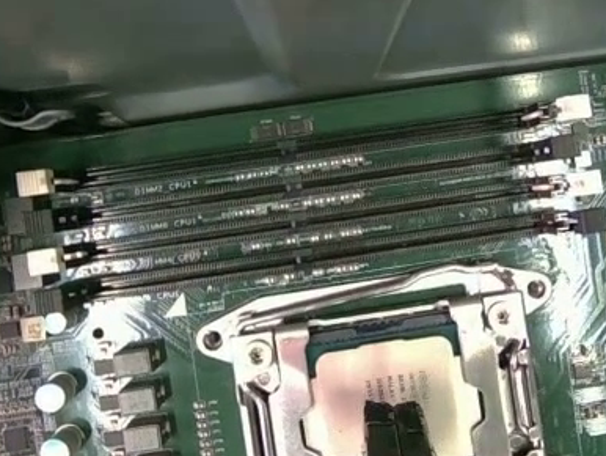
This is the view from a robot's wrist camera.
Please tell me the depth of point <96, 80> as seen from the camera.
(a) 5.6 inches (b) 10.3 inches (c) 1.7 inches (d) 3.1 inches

a

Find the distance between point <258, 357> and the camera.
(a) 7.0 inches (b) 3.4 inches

a

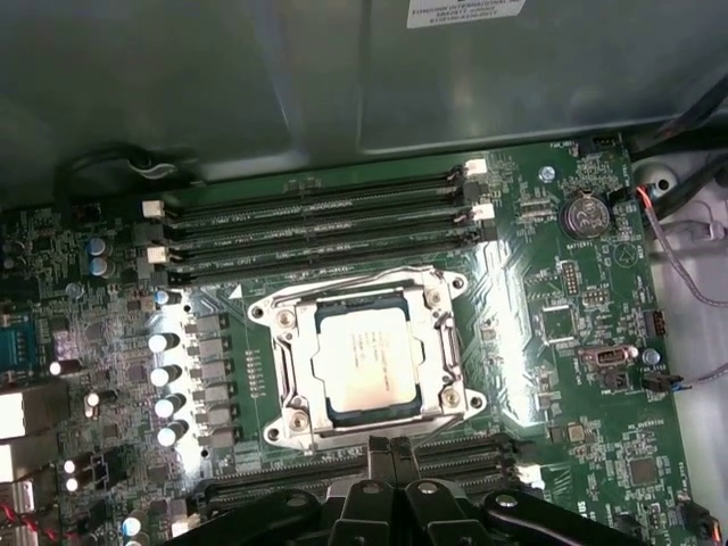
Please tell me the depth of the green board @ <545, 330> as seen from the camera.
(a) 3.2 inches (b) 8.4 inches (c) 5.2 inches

b

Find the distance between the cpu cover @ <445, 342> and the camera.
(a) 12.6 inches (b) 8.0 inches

b

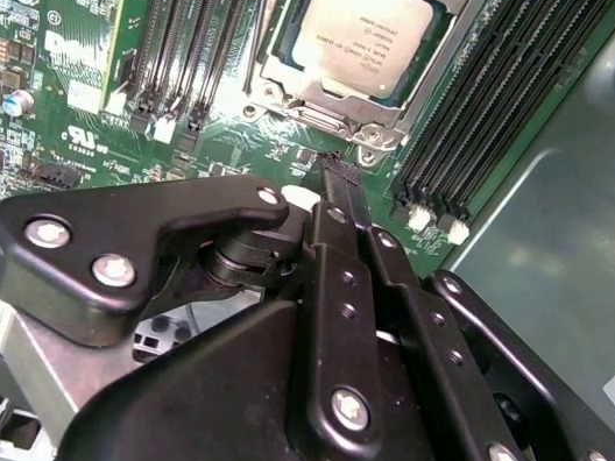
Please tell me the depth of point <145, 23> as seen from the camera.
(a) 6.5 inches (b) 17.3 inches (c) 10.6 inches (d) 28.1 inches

a

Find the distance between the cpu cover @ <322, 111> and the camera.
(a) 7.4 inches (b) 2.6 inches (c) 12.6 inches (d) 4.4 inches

a

